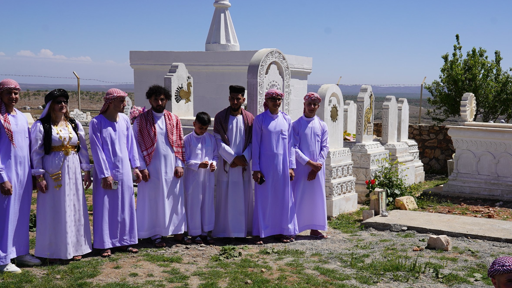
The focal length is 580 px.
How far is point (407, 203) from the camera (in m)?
9.617
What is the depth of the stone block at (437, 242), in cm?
710.5
